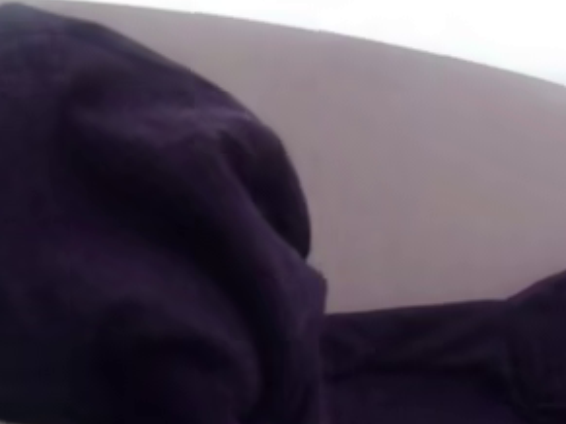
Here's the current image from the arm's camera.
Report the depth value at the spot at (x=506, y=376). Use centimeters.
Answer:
41.8 cm.
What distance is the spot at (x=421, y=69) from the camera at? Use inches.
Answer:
18.9 in.
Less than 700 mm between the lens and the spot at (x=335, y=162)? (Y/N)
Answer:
Y.
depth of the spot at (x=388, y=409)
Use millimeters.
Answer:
371 mm.
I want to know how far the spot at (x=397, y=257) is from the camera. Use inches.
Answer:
16.5 in.
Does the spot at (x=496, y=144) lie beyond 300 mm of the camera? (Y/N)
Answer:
Y.
